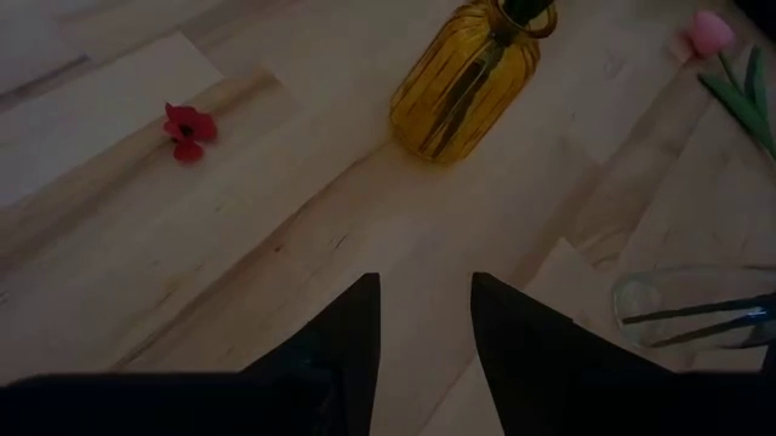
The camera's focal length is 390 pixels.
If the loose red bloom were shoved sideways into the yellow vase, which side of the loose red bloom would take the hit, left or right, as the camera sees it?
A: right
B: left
A
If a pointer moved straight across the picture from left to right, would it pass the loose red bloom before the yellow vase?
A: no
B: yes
B
